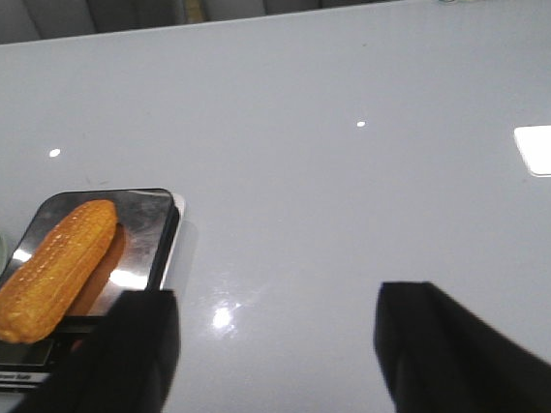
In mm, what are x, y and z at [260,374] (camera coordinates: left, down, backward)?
(11, 126, -363)

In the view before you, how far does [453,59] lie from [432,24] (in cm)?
10.3

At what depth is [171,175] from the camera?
1.757 ft

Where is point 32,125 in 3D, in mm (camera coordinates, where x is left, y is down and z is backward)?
(333, -111, -647)

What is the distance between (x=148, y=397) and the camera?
84mm

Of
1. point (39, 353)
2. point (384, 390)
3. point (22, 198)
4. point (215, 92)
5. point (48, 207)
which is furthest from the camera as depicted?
point (215, 92)

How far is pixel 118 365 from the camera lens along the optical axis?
0.085 meters

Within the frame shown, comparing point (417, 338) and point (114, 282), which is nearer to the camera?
point (417, 338)

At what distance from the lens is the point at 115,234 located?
0.428 metres

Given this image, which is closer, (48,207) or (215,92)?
(48,207)

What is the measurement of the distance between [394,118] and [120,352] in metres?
0.518

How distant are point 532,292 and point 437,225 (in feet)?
0.305

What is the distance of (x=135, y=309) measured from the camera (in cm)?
10.3

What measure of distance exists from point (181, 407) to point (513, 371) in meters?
0.319

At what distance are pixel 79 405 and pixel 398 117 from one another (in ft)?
1.753

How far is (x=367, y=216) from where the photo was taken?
45.9 cm

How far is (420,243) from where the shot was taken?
1.408 ft

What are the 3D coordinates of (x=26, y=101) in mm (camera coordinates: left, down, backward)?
(366, -155, -695)

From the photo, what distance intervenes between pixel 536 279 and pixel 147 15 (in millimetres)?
968

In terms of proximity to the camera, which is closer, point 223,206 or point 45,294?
point 45,294

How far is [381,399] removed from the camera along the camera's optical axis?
1.117 ft

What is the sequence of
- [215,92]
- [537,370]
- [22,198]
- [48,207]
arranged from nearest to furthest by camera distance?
[537,370]
[48,207]
[22,198]
[215,92]

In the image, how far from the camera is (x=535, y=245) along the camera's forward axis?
1.359ft
